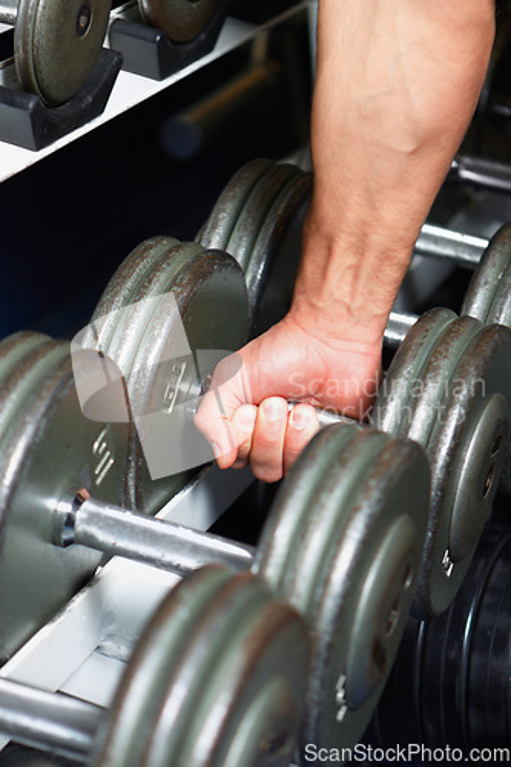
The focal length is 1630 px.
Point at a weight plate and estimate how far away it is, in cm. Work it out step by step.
Location: (347, 566)
Edge pixels: (335, 747), (356, 428)
Apparent size = √((356 − 335)² + (747 − 428)²) = 320 px
True size ≈ 20.5 cm
Depth = focal length × true size ÷ apparent size = 1630 × 20.5 ÷ 320 = 104.4 cm
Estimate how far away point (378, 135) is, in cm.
125.5
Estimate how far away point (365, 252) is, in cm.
132.2
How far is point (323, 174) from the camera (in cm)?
131.3
